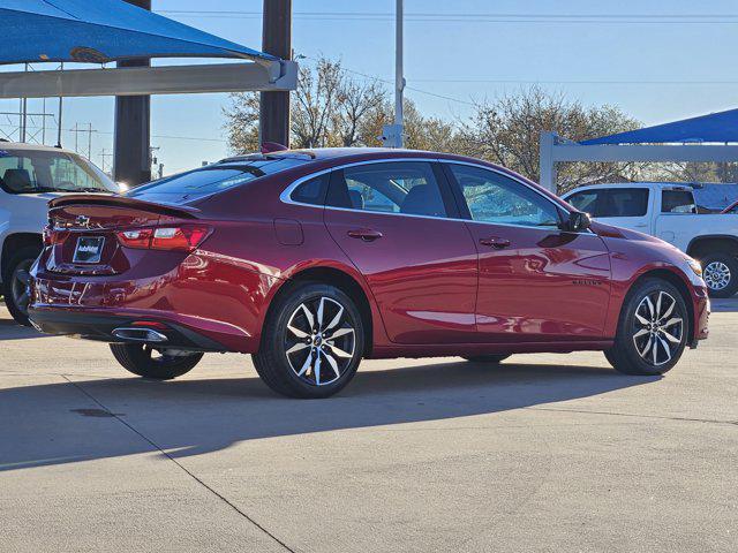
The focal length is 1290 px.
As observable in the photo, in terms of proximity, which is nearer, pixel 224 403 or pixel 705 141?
pixel 224 403

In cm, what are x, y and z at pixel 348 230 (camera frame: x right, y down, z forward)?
(-12, -28, 793)

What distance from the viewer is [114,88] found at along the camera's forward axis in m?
18.6

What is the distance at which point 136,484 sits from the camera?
538cm

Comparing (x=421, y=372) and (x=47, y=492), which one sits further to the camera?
(x=421, y=372)

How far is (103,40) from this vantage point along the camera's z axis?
15.8 metres

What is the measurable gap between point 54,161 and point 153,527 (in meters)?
9.20

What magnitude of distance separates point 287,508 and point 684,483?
70.4 inches

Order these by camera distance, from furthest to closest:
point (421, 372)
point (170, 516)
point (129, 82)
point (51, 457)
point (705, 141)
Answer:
point (705, 141), point (129, 82), point (421, 372), point (51, 457), point (170, 516)

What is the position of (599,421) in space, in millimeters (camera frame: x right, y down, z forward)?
(1293, 814, 7262)

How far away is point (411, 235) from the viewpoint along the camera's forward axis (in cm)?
823

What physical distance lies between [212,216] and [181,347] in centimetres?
78

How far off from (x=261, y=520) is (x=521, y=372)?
5.19 metres

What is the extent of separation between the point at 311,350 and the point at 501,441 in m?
1.62

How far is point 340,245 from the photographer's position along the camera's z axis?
785 cm

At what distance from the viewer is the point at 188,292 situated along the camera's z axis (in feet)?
24.1

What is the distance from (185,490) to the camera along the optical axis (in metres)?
5.30

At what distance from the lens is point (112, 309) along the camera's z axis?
7.39 metres

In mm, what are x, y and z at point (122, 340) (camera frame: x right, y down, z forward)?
(-1410, 367, 7398)

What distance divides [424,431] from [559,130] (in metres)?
56.1

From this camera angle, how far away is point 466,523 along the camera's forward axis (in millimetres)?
4879

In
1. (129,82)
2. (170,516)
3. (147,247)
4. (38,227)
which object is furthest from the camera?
(129,82)

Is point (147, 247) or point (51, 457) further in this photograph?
point (147, 247)
